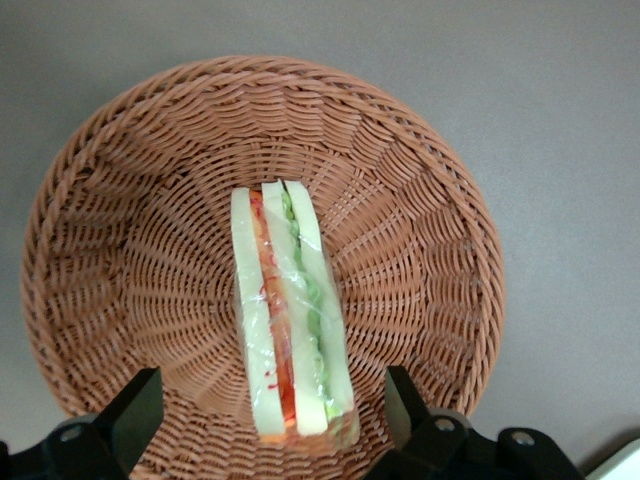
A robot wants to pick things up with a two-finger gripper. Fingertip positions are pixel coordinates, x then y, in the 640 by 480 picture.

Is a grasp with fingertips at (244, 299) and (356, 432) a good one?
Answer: No

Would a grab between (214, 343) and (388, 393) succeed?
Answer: Yes

